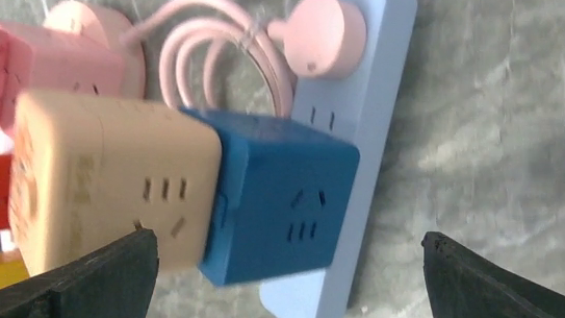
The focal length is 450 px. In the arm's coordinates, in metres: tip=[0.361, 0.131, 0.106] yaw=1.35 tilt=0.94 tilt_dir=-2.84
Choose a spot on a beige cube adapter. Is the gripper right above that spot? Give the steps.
Beige cube adapter: pixel (114, 157)
Spot straight below the gripper: (404, 204)
Offset right in the picture ≈ -0.041 m
Offset up in the picture ≈ 0.028 m
Picture right, in the arm's axes = (cos(yaw), sin(yaw)) = (cos(1.35), sin(1.35)) = (0.219, 0.976)
Picture up, in the arm's axes = (-sin(yaw), cos(yaw)) = (-0.976, 0.219)
Move = offset right × picture right + offset up × picture up = -0.041 × (0.219, 0.976) + 0.028 × (-0.976, 0.219) = (-0.036, -0.034) m
Target = tip + move = (0.361, 0.131) + (-0.036, -0.034) = (0.325, 0.097) m
Length of the move = √((-0.036)² + (-0.034)²) = 0.050 m
Lined up (within 0.02 m)? 0.050 ≥ 0.02, so no
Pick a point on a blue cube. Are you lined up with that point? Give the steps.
Blue cube: pixel (286, 173)
Spot straight below the gripper: (404, 204)
Offset right in the picture ≈ -0.019 m
Offset up in the picture ≈ 0.019 m
Picture right, in the arm's axes = (cos(yaw), sin(yaw)) = (cos(1.35), sin(1.35)) = (0.219, 0.976)
Picture up, in the arm's axes = (-sin(yaw), cos(yaw)) = (-0.976, 0.219)
Move = offset right × picture right + offset up × picture up = -0.019 × (0.219, 0.976) + 0.019 × (-0.976, 0.219) = (-0.023, -0.014) m
Target = tip + move = (0.361, 0.131) + (-0.023, -0.014) = (0.338, 0.117) m
Length of the move = √((-0.023)² + (-0.014)²) = 0.027 m
Lined up (within 0.02 m)? 0.027 ≥ 0.02, so no
